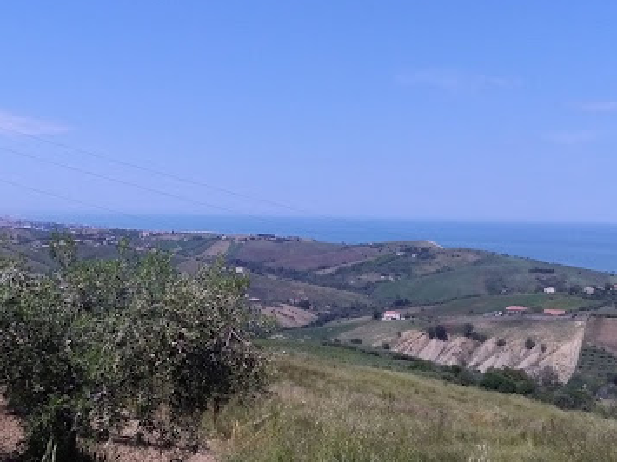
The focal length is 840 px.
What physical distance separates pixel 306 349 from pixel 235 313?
39984 mm

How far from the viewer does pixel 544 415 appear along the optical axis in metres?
22.3

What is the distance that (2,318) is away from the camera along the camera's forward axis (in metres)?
7.41

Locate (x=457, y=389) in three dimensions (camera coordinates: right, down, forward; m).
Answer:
(5.43, 5.79, 30.49)

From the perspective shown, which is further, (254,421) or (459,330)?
(459,330)

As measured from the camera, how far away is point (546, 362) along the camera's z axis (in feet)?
227

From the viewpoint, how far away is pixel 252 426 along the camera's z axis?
11417 mm

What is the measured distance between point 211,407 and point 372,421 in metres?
4.56

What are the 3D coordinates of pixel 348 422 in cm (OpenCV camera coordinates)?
(56, 271, 1178)

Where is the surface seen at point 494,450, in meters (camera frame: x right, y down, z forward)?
(2.67, 3.16, 12.04)

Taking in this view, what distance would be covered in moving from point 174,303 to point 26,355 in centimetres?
138

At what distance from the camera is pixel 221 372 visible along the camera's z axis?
791 cm

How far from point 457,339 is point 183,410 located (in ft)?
233

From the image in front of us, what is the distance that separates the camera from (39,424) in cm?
741

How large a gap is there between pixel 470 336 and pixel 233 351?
71.7 meters

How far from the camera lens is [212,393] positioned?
313 inches

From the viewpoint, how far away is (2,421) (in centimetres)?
982

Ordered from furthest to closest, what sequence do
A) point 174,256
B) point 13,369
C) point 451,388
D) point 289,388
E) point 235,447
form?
point 451,388 > point 289,388 > point 235,447 > point 174,256 > point 13,369

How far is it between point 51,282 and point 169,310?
128 centimetres

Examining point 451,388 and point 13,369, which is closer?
point 13,369

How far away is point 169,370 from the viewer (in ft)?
25.0

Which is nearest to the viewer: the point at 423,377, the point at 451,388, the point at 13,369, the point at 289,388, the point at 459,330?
the point at 13,369

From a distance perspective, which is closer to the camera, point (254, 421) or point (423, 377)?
point (254, 421)
